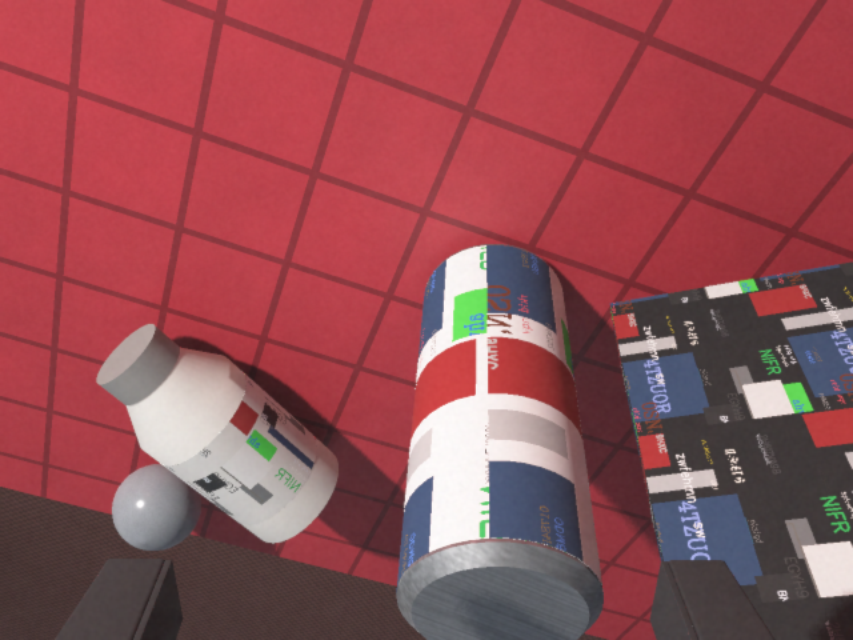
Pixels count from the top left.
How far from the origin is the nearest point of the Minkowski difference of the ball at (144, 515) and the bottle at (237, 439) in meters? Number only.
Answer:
0.024
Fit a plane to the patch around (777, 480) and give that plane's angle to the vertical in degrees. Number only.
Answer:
0
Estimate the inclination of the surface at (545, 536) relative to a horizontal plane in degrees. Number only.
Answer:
90
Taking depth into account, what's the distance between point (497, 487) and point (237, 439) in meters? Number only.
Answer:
0.140
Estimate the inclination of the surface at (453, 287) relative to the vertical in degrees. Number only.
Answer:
0
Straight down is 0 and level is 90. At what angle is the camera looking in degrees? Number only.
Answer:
39
